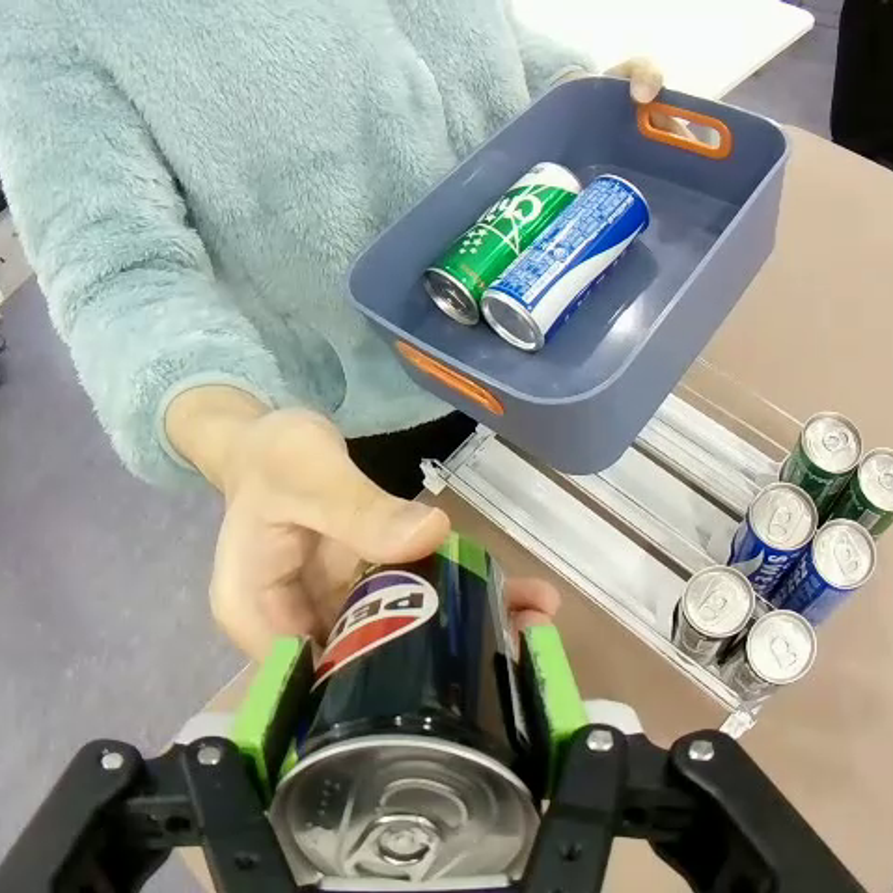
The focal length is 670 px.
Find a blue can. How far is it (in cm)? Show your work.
Location: (556, 271)
Edges: (541, 236), (594, 286)
Size in pixels = √((594 − 541)² + (286 − 236)²) = 73 px
True size ≈ 4.8 cm
Depth = focal length × true size ÷ size in pixels = 670 × 4.8 ÷ 73 = 44.1 cm
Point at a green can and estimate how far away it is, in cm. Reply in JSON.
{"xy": [532, 204], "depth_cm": 43.8}
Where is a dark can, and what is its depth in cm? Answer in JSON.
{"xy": [403, 787], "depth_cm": 10.0}
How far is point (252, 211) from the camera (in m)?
0.455
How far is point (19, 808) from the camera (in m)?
1.481
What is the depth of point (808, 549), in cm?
41.6
